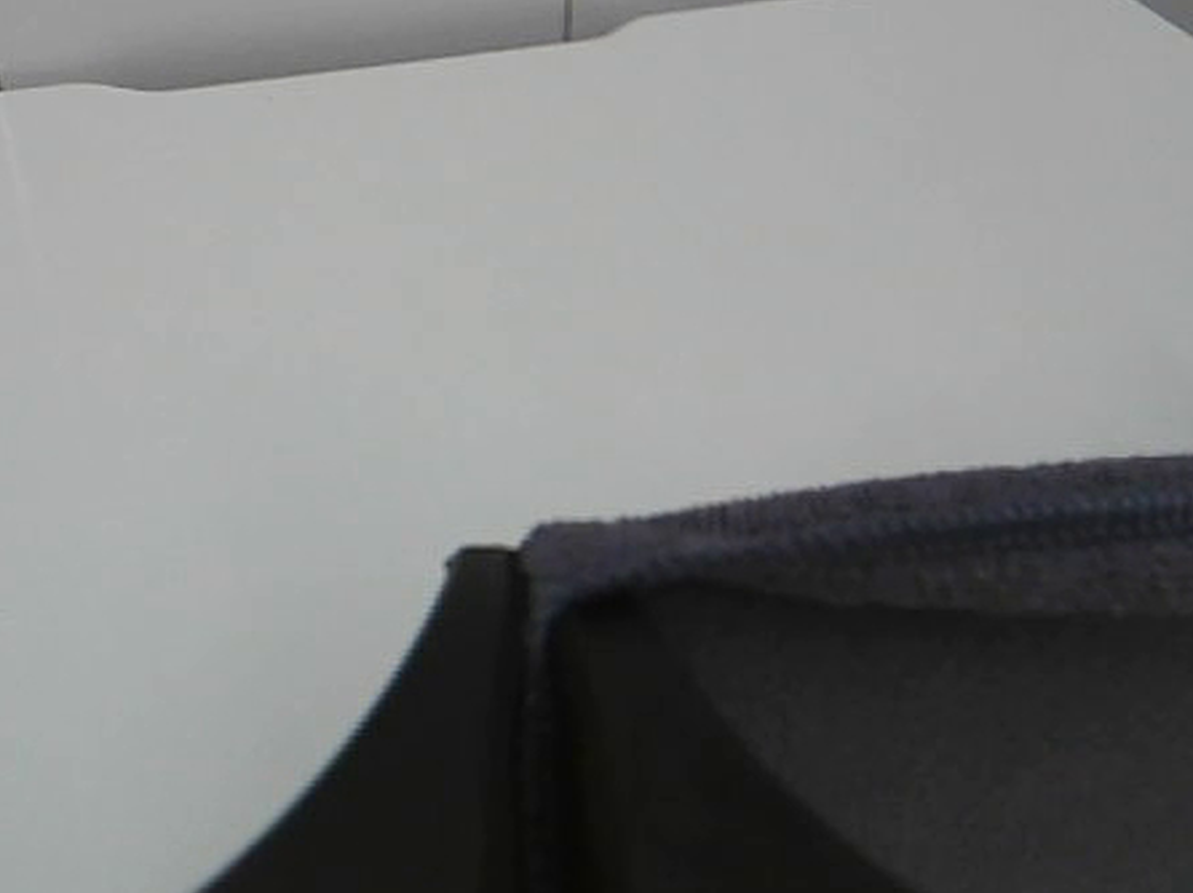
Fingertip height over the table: 34.8 cm
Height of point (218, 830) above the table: 0.0 cm
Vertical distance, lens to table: 44.8 cm
